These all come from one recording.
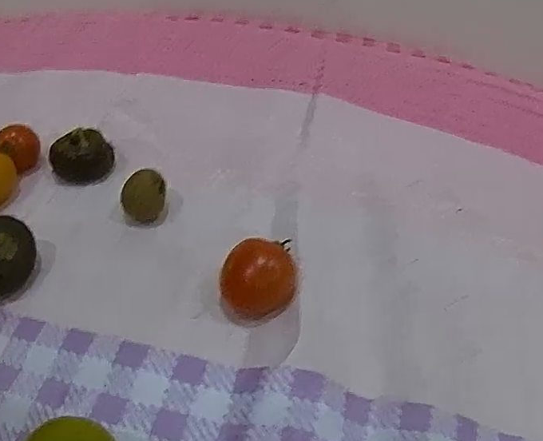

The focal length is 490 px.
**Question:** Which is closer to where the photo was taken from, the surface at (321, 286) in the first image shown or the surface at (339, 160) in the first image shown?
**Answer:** The surface at (321, 286) in the first image shown is closer to the camera.

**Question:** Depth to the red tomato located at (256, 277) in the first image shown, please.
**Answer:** It's roughly 20.2 centimeters from the lens.

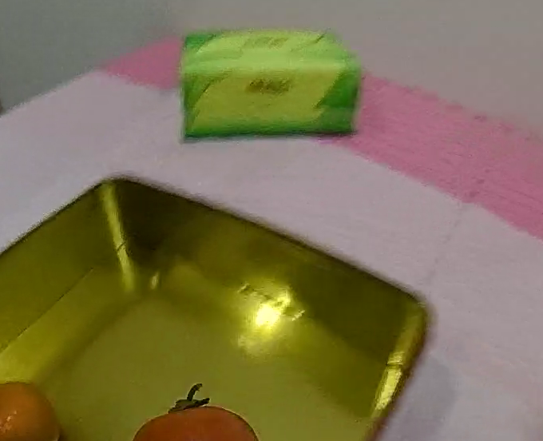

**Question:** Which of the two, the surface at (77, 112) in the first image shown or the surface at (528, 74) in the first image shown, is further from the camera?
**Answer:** I think the surface at (528, 74) in the first image shown.

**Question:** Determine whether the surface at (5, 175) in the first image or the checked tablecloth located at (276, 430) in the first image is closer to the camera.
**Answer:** Should be the checked tablecloth located at (276, 430) in the first image.

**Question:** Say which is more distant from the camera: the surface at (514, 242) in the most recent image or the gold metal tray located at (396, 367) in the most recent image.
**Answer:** My answer is the surface at (514, 242) in the most recent image.

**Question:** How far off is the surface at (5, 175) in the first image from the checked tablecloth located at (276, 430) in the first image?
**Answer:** roughly 19.9 centimeters

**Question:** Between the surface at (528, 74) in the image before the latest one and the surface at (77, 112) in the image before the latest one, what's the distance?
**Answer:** Approximately 43.9 centimeters.

